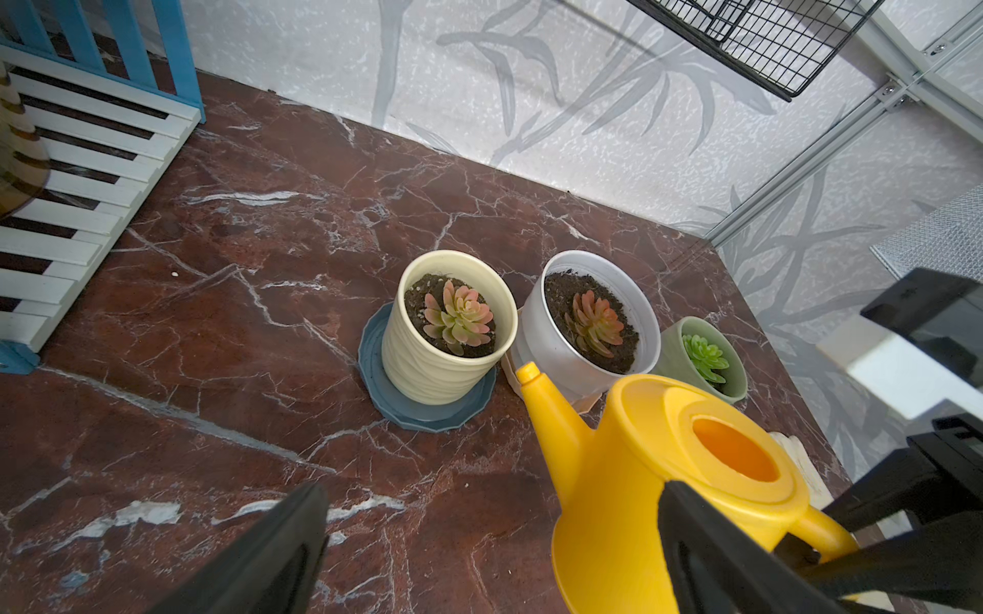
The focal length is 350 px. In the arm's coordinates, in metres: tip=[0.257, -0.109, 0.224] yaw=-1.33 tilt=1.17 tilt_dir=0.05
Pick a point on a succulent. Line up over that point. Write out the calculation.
Succulent: at (595, 325)
Spot straight below the gripper: (366, 557)
Gap right in the picture ≈ 0.160 m
Gap up in the picture ≈ 0.169 m
Picture right, in the arm's axes = (cos(yaw), sin(yaw)) = (cos(-1.33), sin(-1.33)) = (0.238, -0.971)
Picture up, in the arm's axes = (-sin(yaw), cos(yaw)) = (0.971, 0.238)
Move = gap right × picture right + gap up × picture up = 0.160 × (0.238, -0.971) + 0.169 × (0.971, 0.238) = (0.202, -0.115) m
Goal = tip + move = (0.257, -0.109) + (0.202, -0.115) = (0.459, -0.224) m
Distance to move = √(0.202² + (-0.115)²) = 0.232 m
Lined up already (within 0.02 m)? 0.232 ≥ 0.02, so no
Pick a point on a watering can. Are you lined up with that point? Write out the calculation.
Watering can: at (670, 433)
Spot straight below the gripper: (366, 557)
Gap right in the picture ≈ 0.106 m
Gap up in the picture ≈ 0.038 m
Picture right, in the arm's axes = (cos(yaw), sin(yaw)) = (cos(-1.33), sin(-1.33)) = (0.238, -0.971)
Picture up, in the arm's axes = (-sin(yaw), cos(yaw)) = (0.971, 0.238)
Move = gap right × picture right + gap up × picture up = 0.106 × (0.238, -0.971) + 0.038 × (0.971, 0.238) = (0.062, -0.094) m
Goal = tip + move = (0.257, -0.109) + (0.062, -0.094) = (0.319, -0.203) m
Distance to move = √(0.062² + (-0.094)²) = 0.113 m
Lined up (within 0.02 m)? 0.113 ≥ 0.02, so no
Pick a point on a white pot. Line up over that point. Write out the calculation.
White pot: at (431, 376)
Spot straight below the gripper: (366, 557)
Gap right in the picture ≈ 0.017 m
Gap up in the picture ≈ 0.106 m
Picture right, in the arm's axes = (cos(yaw), sin(yaw)) = (cos(-1.33), sin(-1.33)) = (0.238, -0.971)
Picture up, in the arm's axes = (-sin(yaw), cos(yaw)) = (0.971, 0.238)
Move = gap right × picture right + gap up × picture up = 0.017 × (0.238, -0.971) + 0.106 × (0.971, 0.238) = (0.107, 0.009) m
Goal = tip + move = (0.257, -0.109) + (0.107, 0.009) = (0.364, -0.100) m
Distance to move = √(0.107² + 0.009²) = 0.107 m
Lined up already (within 0.02 m)? 0.107 ≥ 0.02, so no
